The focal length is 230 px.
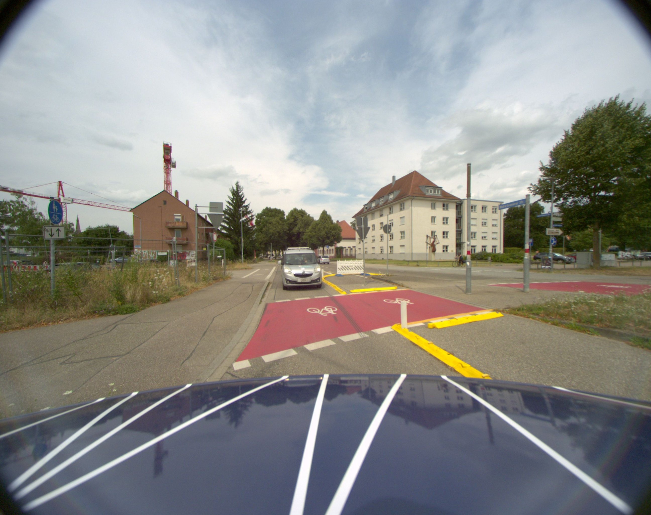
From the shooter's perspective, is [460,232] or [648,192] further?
[460,232]

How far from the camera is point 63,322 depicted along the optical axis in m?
5.16

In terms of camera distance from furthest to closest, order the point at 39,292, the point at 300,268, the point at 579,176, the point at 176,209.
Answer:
the point at 176,209 → the point at 579,176 → the point at 300,268 → the point at 39,292

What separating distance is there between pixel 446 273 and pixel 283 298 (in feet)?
45.2

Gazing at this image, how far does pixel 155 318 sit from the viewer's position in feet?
19.3

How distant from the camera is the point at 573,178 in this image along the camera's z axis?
54.3 ft

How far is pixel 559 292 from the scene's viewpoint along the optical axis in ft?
28.6

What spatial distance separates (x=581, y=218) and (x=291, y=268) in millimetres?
22599

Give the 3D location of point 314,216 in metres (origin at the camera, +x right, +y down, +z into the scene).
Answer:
(-3.83, -12.95, 68.65)

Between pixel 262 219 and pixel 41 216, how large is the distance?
149 ft

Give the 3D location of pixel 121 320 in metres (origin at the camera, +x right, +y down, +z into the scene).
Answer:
(-5.06, 1.49, 5.64)

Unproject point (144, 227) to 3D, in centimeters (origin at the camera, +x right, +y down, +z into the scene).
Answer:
(-3114, -560, 3913)

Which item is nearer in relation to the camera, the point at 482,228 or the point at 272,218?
the point at 482,228

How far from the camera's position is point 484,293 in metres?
8.54

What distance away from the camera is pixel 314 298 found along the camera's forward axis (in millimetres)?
8525

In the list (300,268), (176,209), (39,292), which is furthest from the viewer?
(176,209)

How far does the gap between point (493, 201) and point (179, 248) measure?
204 feet

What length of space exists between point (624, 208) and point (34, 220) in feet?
255

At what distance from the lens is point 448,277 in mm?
14029

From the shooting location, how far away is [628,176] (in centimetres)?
1524

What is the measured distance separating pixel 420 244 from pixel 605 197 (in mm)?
26086

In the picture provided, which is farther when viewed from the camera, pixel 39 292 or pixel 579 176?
pixel 579 176

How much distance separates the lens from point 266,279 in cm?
1583
